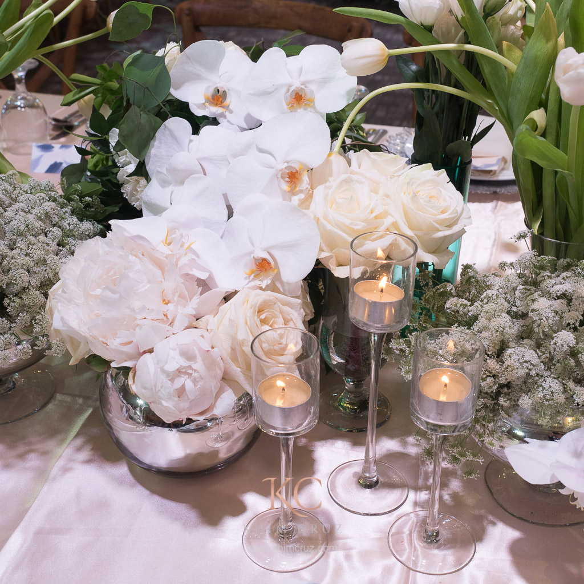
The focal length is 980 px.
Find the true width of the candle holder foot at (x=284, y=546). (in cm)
6.3 centimeters
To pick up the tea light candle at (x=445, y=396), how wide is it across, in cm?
4.0 centimeters
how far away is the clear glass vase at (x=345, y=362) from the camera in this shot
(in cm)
82.0 centimeters
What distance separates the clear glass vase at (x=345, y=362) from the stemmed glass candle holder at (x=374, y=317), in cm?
11.1 centimeters
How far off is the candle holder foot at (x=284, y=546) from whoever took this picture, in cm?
73.3 centimeters
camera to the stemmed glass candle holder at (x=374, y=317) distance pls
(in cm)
71.7 centimeters
